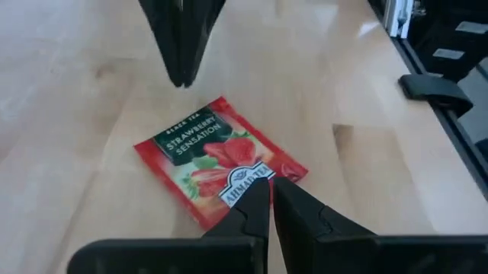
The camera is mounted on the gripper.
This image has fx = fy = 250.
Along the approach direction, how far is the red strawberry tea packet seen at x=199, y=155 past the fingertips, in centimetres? 3.3cm in the pointing direction.
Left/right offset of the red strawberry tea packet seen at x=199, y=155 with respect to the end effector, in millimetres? Approximately 37mm left.
